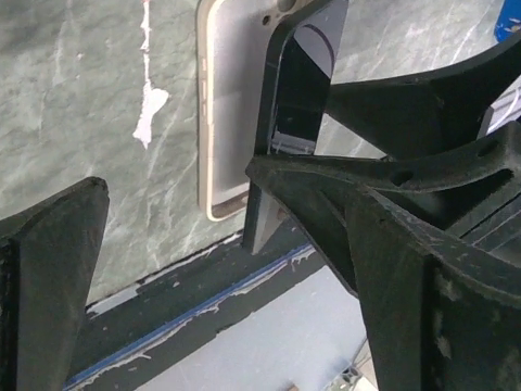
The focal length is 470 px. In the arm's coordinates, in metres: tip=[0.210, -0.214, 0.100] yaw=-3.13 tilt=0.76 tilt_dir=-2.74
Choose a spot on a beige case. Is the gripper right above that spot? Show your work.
Beige case: at (243, 8)
Where the gripper would land: (94, 80)
Gap right in the image: about 0.082 m
Gap up in the image: about 0.014 m
Image right, in the arm's axes = (cos(yaw), sin(yaw)) = (cos(-3.13), sin(-3.13)) = (-1.000, -0.012)
Image up, in the arm's axes = (-sin(yaw), cos(yaw)) = (0.012, -1.000)
Move = gap right * image right + gap up * image up = 0.082 * (-1.000, -0.012) + 0.014 * (0.012, -1.000) = (-0.082, -0.015) m
New position = tip + move = (0.210, -0.214) + (-0.082, -0.015) = (0.128, -0.229) m
Length of the move = sqrt((-0.082)^2 + (-0.015)^2) = 0.083 m
Lined up (within 0.02 m)? 0.083 >= 0.02, so no
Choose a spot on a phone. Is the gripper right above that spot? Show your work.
Phone: at (304, 46)
Where the gripper would land: (94, 80)
Gap right in the image: about 0.083 m
Gap up in the image: about 0.008 m
Image right, in the arm's axes = (cos(yaw), sin(yaw)) = (cos(-3.13), sin(-3.13)) = (-1.000, -0.012)
Image up, in the arm's axes = (-sin(yaw), cos(yaw)) = (0.012, -1.000)
Move = gap right * image right + gap up * image up = 0.083 * (-1.000, -0.012) + 0.008 * (0.012, -1.000) = (-0.083, -0.009) m
New position = tip + move = (0.210, -0.214) + (-0.083, -0.009) = (0.127, -0.223) m
Length of the move = sqrt((-0.083)^2 + (-0.009)^2) = 0.083 m
Lined up (within 0.02 m)? 0.083 >= 0.02, so no
